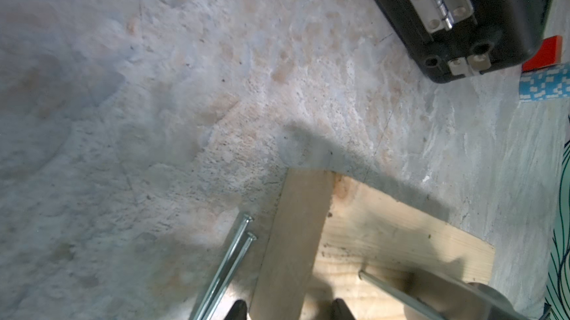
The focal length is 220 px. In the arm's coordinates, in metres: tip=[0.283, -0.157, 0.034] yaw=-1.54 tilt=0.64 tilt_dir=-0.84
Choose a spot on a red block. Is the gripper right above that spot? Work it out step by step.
Red block: at (547, 57)
Going straight down, the gripper lands at: (288, 307)
Gap right in the picture ≈ 0.403 m
Gap up in the picture ≈ 0.191 m
Picture right, in the arm's axes = (cos(yaw), sin(yaw)) = (cos(-1.54), sin(-1.54)) = (0.031, -1.000)
Picture up, in the arm's axes = (-sin(yaw), cos(yaw)) = (1.000, 0.031)
Move = gap right × picture right + gap up × picture up = 0.403 × (0.031, -1.000) + 0.191 × (1.000, 0.031) = (0.203, -0.397) m
Goal = tip + move = (0.283, -0.157) + (0.203, -0.397) = (0.486, -0.554) m
Length of the move = √(0.203² + (-0.397)²) = 0.446 m
Lined up (within 0.02 m)? 0.446 ≥ 0.02, so no
